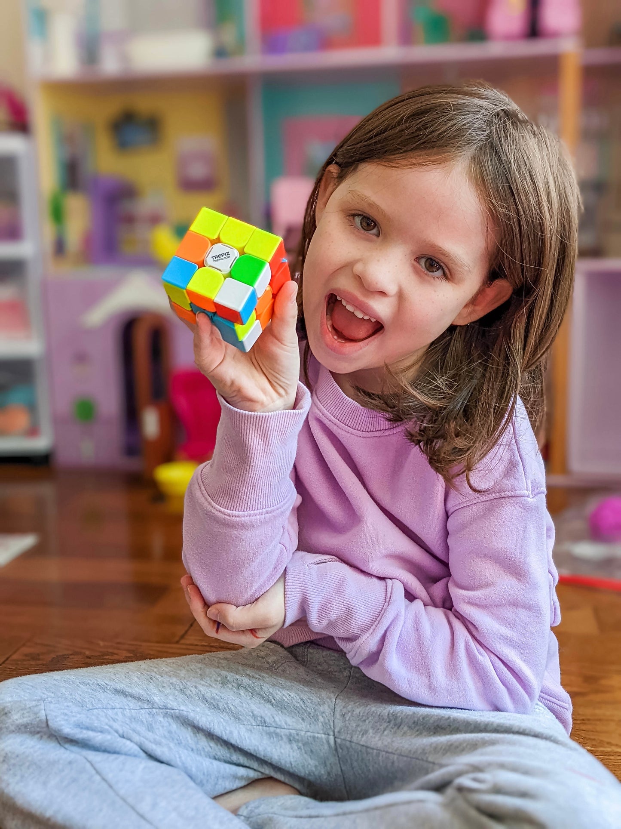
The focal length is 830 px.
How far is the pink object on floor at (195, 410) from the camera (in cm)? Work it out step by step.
Edges: (191, 368), (202, 462)
Actual size ≈ 21.7 cm
Size in the image = √((202 − 191)² + (462 − 368)²) = 95 px
Distance = focal length × actual size / size in the image = 830 × 21.7 / 95 = 189.6 cm
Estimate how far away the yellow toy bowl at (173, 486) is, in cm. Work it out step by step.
Edges: (176, 461), (176, 511)
Actual size ≈ 11.5 cm
Size in the image = 511 − 461 = 50 px
Distance = focal length × actual size / size in the image = 830 × 11.5 / 50 = 190.9 cm
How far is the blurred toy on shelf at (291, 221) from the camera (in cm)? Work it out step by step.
Edges: (310, 178), (290, 257)
Actual size ≈ 20.1 cm
Size in the image = √((310 − 290)² + (257 − 178)²) = 81 px
Distance = focal length × actual size / size in the image = 830 × 20.1 / 81 = 206.0 cm
